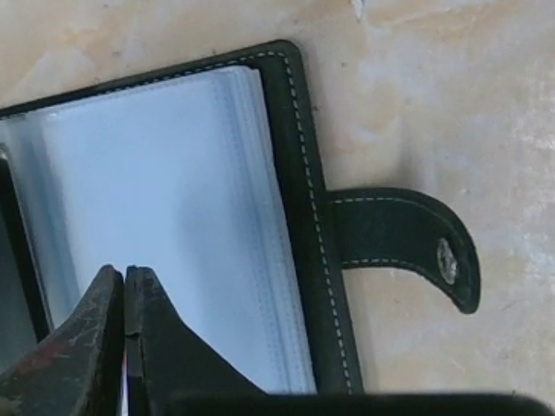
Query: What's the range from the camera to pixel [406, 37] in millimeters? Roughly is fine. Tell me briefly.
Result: It's about 171mm away.
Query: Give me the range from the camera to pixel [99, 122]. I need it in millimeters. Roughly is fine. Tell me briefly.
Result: It's roughly 177mm from the lens.
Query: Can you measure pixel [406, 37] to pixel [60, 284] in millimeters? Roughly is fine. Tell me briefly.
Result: That's roughly 117mm.
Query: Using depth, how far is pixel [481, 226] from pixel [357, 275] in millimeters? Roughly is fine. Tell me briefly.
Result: ~33mm
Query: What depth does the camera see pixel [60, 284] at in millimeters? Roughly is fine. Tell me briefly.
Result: I'd estimate 189mm.
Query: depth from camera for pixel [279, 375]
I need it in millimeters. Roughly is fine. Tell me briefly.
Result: 183mm from the camera.
